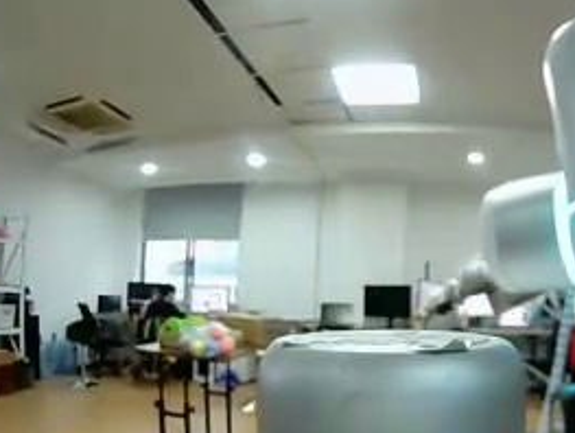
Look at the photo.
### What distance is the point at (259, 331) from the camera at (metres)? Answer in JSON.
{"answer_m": 2.77}

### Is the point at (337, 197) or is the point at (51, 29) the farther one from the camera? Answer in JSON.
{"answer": "point at (337, 197)"}

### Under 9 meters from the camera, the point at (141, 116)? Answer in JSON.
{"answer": true}

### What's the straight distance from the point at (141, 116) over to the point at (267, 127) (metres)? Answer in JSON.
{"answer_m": 1.20}

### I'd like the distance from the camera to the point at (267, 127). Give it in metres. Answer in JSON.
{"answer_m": 4.30}

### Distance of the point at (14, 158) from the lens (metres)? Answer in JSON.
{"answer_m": 4.43}

